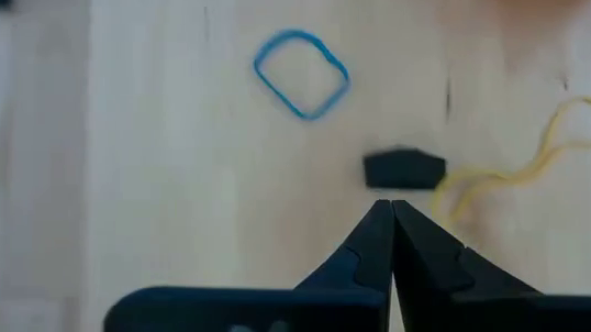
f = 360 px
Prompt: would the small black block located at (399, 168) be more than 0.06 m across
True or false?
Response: false

